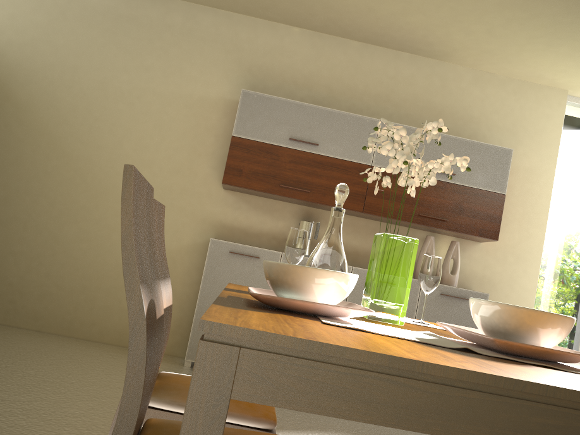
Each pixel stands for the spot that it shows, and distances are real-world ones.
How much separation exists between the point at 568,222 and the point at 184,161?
3.53 m

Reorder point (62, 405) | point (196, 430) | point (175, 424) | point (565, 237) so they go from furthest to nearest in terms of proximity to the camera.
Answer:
point (565, 237), point (62, 405), point (175, 424), point (196, 430)

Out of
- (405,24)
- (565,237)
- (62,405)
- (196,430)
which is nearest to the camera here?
(196,430)

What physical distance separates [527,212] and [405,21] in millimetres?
2017

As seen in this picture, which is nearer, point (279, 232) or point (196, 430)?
point (196, 430)

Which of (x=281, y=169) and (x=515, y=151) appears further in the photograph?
(x=515, y=151)

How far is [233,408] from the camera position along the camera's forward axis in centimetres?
156

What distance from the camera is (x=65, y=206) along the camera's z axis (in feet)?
15.4

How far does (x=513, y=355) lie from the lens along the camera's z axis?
1225 millimetres

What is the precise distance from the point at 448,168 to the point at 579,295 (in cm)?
420

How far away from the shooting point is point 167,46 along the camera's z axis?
191 inches

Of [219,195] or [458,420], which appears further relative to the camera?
[219,195]

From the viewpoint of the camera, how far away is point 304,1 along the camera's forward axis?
176 inches

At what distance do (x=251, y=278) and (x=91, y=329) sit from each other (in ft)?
4.64

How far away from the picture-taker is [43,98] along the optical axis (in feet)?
15.6

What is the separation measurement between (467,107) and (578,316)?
2158 mm

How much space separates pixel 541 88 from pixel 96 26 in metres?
3.98

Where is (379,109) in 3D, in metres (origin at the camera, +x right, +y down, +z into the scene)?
(0.79, -0.95, 4.96)

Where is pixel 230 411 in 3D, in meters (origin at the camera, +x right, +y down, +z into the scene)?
(-0.16, 0.53, 1.54)

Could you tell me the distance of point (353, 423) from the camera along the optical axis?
3.60 m

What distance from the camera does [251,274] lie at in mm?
4424

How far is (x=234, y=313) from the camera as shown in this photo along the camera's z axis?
964mm

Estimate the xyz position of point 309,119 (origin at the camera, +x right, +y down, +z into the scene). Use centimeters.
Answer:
(16, -79, 456)
